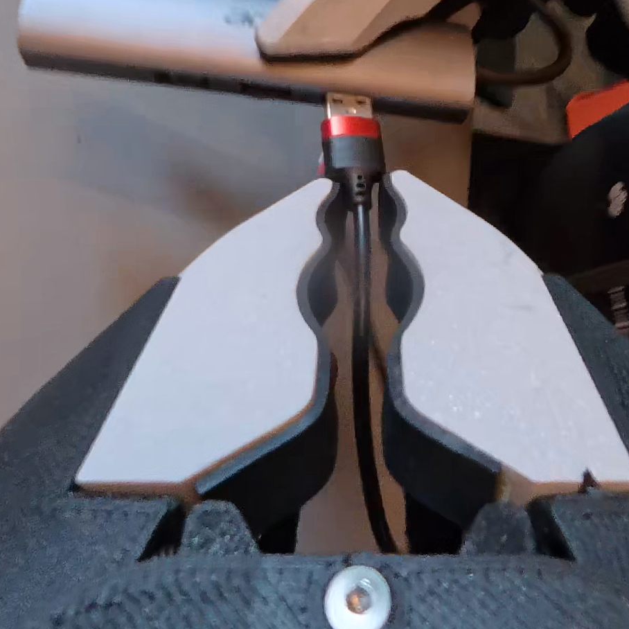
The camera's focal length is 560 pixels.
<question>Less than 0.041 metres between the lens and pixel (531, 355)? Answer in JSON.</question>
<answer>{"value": false}</answer>
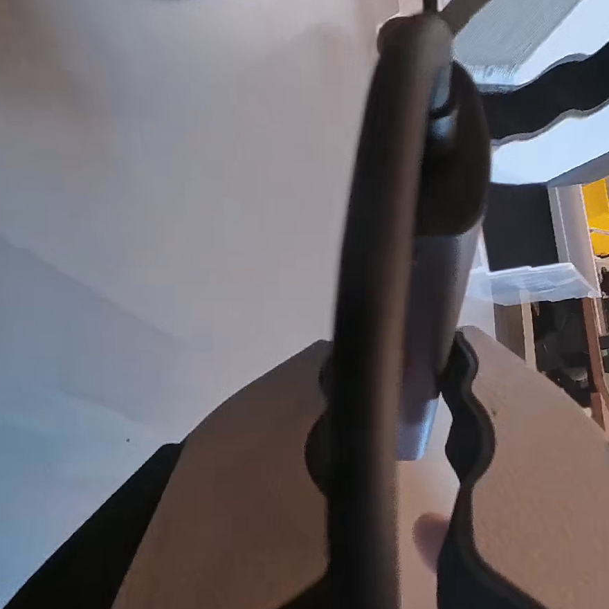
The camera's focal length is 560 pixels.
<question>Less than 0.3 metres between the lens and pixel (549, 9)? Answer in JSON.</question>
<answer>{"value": true}</answer>
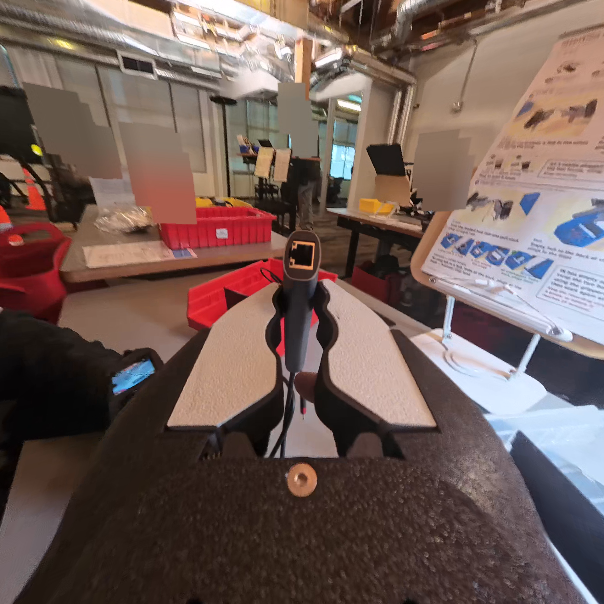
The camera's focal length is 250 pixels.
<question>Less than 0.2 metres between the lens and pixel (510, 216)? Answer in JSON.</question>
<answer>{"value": false}</answer>
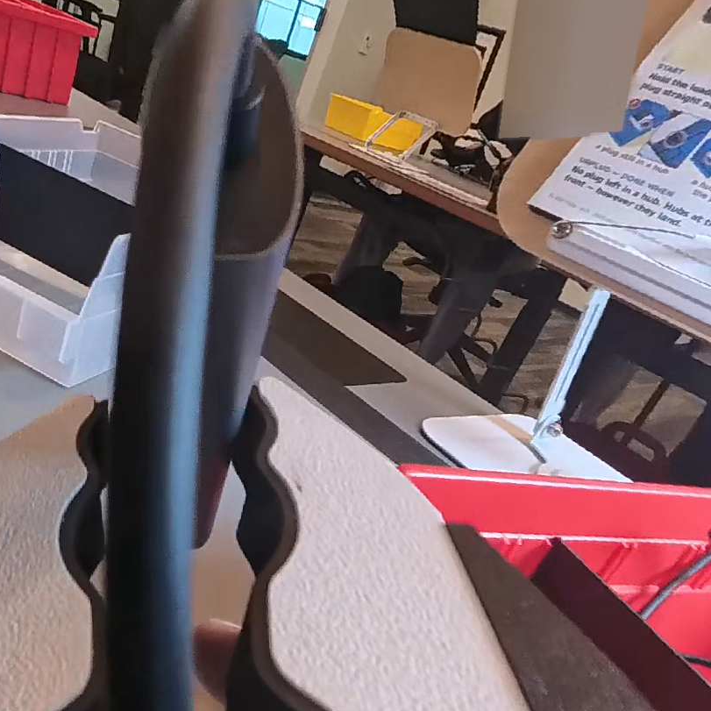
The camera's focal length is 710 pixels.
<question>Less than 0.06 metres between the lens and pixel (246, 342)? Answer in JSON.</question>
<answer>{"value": false}</answer>
